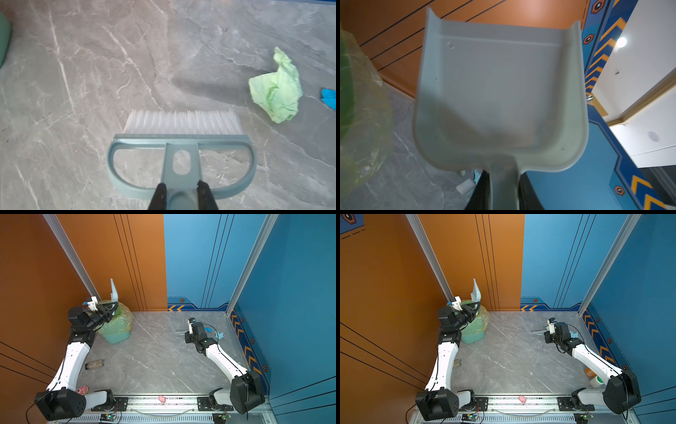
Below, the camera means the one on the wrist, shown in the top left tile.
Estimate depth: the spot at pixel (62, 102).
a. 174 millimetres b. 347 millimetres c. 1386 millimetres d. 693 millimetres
b.
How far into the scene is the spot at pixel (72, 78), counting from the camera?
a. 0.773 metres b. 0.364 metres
b.
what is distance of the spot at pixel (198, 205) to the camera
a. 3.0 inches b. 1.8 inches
a.
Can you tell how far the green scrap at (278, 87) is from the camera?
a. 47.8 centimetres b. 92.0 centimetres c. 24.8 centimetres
c.
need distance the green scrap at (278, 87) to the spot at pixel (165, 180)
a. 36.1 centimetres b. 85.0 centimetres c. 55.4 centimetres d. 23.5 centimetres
d.
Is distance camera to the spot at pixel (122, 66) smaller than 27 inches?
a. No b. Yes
b.
